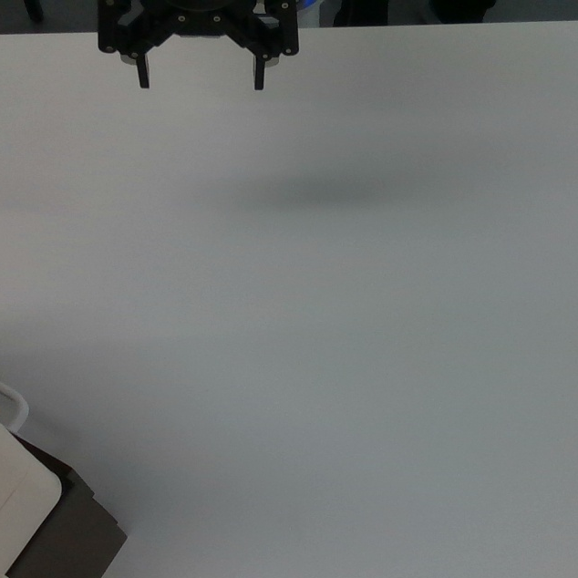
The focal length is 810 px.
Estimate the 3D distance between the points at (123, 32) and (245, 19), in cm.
9.4
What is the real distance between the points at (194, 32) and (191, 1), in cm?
6.3
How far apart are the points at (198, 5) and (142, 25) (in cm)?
8.2
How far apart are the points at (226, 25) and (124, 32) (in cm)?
8.6
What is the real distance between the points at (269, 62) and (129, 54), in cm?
11.0
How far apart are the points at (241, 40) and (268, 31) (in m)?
0.036
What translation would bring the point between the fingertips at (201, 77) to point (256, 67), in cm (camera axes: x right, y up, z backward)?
4.8, 0.1, 2.3
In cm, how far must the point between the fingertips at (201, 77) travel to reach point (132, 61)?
6.0
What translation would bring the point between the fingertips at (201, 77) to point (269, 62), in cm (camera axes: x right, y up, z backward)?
5.8, 0.6, 2.2
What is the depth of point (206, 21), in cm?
60.5
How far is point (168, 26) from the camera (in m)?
0.599
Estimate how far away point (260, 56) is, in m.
0.643
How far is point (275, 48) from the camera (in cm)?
64.4
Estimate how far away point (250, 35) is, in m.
0.620
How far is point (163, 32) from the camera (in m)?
0.604
